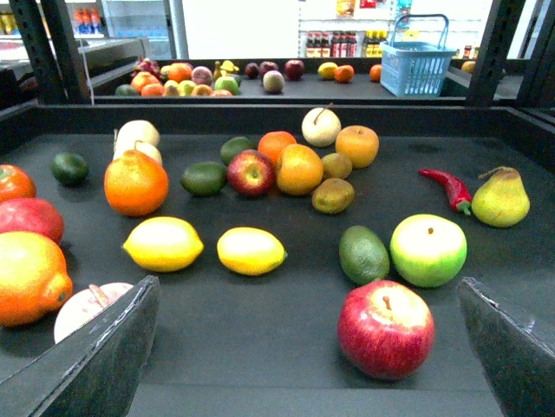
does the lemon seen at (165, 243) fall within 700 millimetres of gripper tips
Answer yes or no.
yes
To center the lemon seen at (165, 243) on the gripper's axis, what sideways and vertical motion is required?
146 millimetres left / 174 millimetres down
